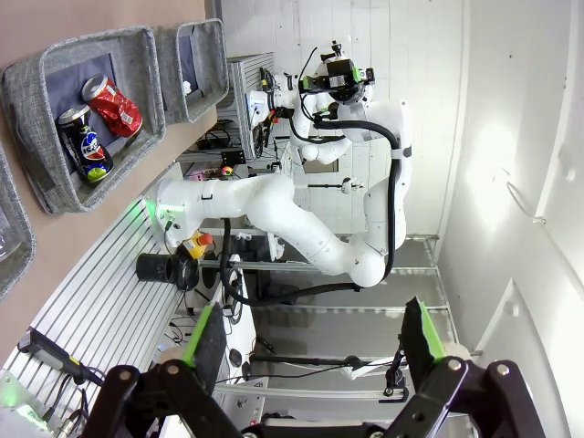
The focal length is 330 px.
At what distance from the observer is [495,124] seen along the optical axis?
7.763ft

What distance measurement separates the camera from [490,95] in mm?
2375

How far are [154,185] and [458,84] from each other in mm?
3227

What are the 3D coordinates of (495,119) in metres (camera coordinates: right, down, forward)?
(1.685, -0.886, 2.351)

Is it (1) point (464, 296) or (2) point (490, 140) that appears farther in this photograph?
(1) point (464, 296)

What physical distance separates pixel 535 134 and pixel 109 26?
236.7 cm

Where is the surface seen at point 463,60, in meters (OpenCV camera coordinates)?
(1.705, -1.674, 2.785)

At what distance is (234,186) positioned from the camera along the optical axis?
35.99 inches

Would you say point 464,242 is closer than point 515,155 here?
No

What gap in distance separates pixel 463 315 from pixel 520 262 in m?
1.246

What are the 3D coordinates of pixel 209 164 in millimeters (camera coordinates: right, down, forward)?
(-721, -496, 2651)

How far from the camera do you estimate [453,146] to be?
130.41 inches

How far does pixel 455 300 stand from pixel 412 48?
2.713m

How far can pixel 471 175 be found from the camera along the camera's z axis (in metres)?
2.970

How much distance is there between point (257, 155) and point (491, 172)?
1984 mm

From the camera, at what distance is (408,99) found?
315.3 cm

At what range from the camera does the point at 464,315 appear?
119.67 inches

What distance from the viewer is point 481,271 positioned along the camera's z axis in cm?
271.7

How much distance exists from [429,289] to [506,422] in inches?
153.27

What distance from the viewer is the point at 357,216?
4068 mm

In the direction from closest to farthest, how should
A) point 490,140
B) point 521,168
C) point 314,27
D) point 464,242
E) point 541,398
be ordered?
point 541,398, point 521,168, point 490,140, point 314,27, point 464,242

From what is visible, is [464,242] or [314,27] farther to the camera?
[464,242]

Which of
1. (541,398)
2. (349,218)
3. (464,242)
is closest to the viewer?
(541,398)
